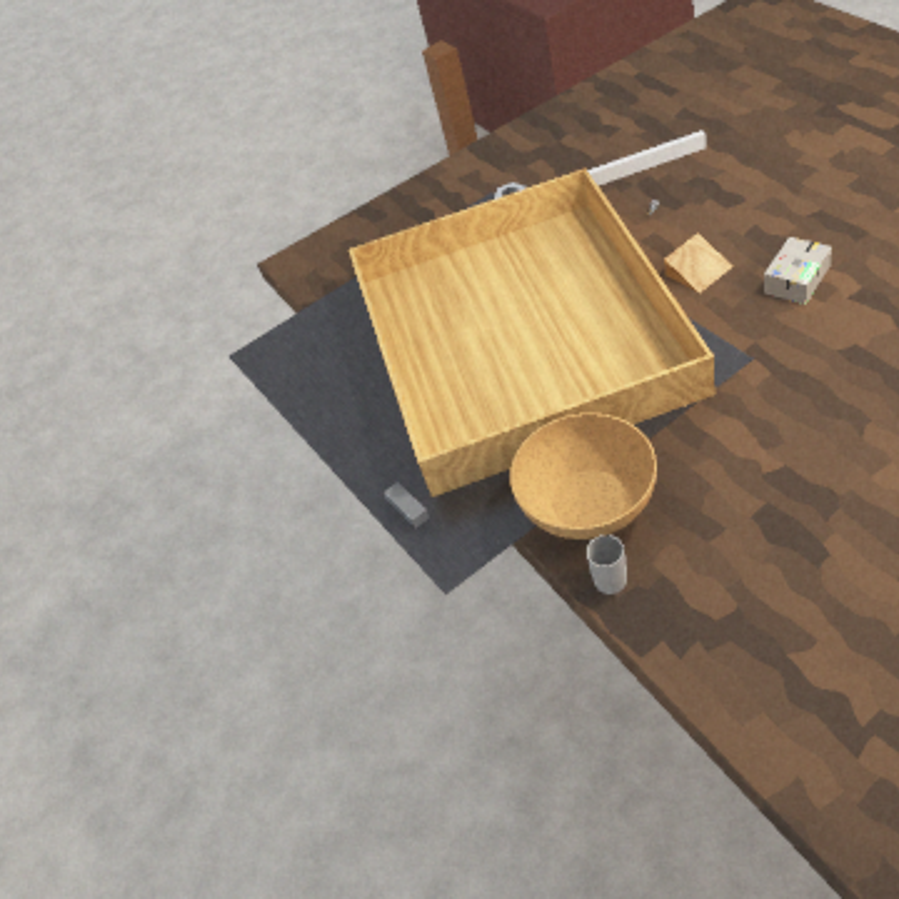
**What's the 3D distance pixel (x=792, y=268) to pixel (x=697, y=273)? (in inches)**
4.2

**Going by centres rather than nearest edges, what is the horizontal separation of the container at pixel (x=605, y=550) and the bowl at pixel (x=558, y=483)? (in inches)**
3.4

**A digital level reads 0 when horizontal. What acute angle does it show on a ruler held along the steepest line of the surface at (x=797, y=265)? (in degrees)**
1

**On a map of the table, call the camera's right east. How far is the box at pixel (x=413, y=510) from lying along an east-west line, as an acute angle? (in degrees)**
53

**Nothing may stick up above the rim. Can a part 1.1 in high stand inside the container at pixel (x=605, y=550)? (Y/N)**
Y.

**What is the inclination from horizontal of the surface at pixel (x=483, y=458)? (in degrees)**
90

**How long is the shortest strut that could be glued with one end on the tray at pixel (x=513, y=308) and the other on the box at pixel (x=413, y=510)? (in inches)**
0.7

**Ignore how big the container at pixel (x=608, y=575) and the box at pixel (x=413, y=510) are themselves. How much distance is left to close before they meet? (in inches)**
7.0

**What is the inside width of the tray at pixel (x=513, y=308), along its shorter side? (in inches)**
11.7

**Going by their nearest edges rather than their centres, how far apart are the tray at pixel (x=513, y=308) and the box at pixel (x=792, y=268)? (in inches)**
4.4

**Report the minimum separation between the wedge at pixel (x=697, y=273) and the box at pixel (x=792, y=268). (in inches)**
2.0

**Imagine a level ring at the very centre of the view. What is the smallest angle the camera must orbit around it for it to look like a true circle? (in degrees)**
42

